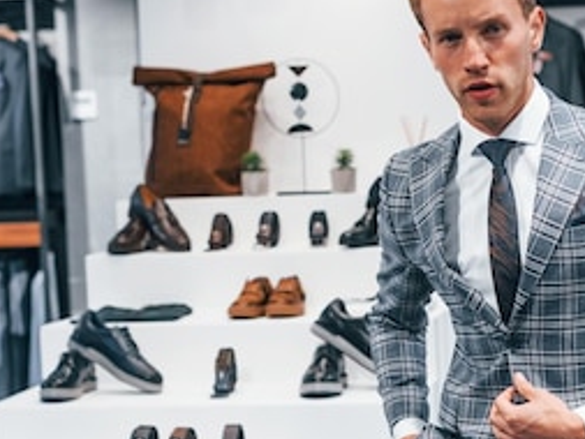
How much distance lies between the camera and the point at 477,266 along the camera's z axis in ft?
7.71

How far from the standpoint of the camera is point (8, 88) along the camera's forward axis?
9.28m

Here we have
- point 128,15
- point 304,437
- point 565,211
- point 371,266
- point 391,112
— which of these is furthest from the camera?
point 128,15

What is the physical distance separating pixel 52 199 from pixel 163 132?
320 cm

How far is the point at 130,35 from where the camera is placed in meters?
9.67

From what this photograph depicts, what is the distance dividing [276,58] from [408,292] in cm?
392

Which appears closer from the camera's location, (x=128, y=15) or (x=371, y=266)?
(x=371, y=266)

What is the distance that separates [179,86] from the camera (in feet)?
20.4

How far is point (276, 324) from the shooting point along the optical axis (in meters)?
4.91

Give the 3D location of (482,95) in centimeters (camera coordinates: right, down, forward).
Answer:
(25, -16, 228)

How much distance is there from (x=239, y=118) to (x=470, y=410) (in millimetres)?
3890

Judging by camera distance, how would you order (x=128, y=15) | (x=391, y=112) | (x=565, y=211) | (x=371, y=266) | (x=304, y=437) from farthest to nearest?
(x=128, y=15), (x=391, y=112), (x=371, y=266), (x=304, y=437), (x=565, y=211)

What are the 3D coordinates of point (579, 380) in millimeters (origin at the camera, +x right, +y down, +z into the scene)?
(380, 213, 2288)

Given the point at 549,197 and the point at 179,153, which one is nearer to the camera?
the point at 549,197

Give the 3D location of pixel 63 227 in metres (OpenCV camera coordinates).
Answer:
(-1.21, 0.04, 9.37)

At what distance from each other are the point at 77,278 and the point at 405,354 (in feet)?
24.0

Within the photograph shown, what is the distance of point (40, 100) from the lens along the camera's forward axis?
9360 mm

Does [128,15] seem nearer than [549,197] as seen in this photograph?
No

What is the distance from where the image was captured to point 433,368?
465 centimetres

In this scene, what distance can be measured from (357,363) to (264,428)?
40 centimetres

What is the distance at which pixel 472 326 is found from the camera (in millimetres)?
2362

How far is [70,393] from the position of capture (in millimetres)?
4627

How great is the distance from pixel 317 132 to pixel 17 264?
3401mm
